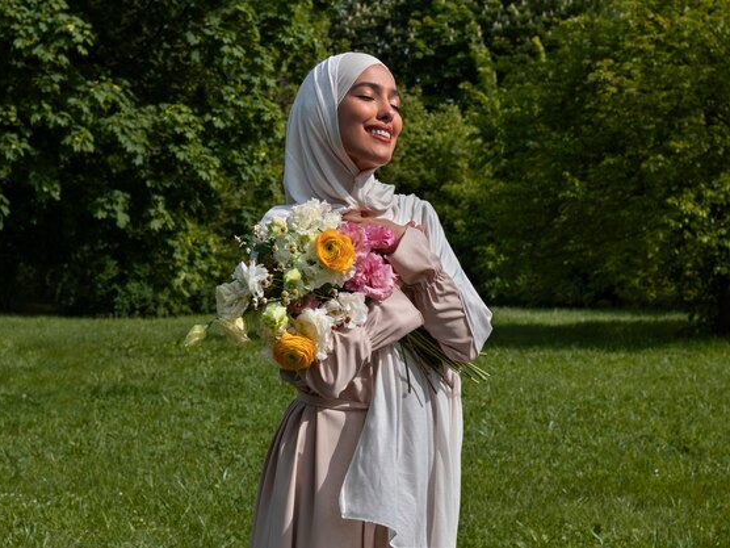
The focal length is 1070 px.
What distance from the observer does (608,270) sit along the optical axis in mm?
15997

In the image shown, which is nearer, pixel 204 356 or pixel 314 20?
pixel 204 356

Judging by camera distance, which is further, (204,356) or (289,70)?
(289,70)

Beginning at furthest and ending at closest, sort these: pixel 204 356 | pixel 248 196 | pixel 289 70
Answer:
pixel 248 196, pixel 289 70, pixel 204 356

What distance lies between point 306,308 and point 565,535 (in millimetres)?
3167

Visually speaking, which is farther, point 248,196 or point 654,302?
point 654,302

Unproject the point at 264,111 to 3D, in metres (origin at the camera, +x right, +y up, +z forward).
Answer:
(-1.33, 2.16, 14.19)

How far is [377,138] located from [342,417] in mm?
855

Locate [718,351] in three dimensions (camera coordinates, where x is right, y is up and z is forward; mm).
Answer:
(4411, -966, 13349)

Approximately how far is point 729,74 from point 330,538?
1277 centimetres

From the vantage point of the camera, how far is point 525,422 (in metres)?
8.65

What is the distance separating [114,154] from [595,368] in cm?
659

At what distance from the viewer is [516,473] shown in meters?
6.93

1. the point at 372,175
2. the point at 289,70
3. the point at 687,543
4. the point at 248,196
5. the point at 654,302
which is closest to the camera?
the point at 372,175

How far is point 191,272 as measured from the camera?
14.9 metres

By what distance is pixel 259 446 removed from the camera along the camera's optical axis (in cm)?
777

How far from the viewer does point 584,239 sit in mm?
16067

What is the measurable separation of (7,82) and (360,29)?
83.7 feet

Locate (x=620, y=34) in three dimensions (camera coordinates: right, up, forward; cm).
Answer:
(380, 356, 1595)

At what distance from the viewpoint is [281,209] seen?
3.25 metres

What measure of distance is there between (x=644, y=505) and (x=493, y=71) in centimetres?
2119

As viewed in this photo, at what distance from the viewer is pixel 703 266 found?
1540 cm

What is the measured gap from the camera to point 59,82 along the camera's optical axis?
495 inches
